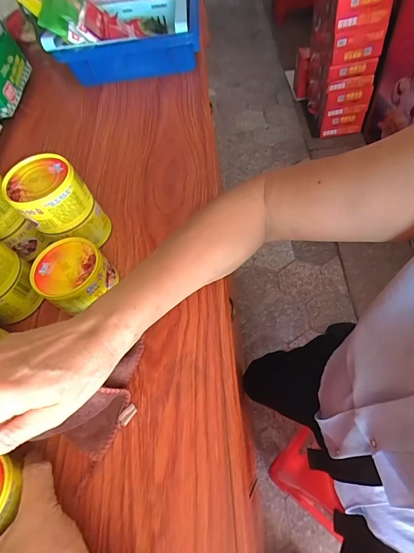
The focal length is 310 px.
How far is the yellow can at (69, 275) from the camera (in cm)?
33.9
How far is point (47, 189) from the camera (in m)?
0.32
